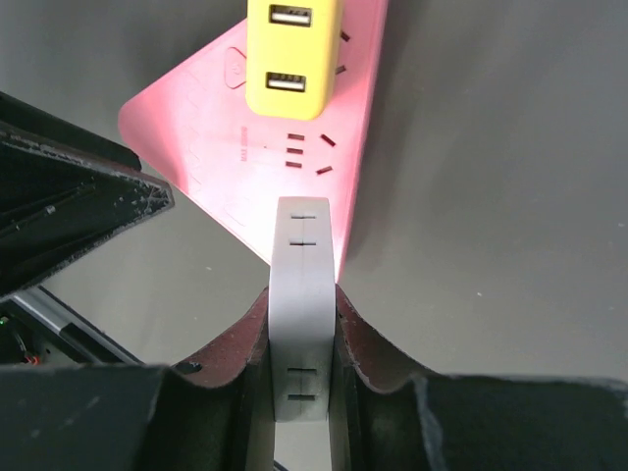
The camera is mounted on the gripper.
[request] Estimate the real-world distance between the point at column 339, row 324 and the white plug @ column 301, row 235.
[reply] approx. 3.0 cm
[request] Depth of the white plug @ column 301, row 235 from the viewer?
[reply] approx. 11.8 cm
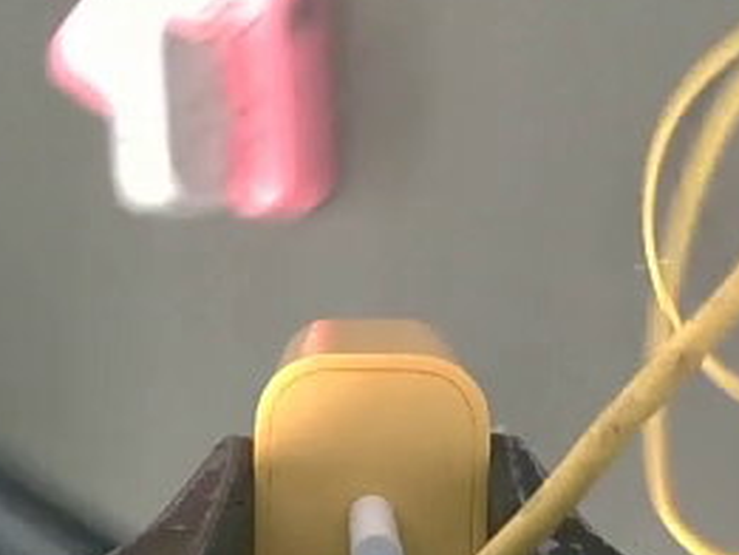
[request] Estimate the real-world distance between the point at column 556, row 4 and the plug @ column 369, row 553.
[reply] approx. 28.4 cm
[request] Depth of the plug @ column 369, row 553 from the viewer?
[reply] approx. 11.9 cm
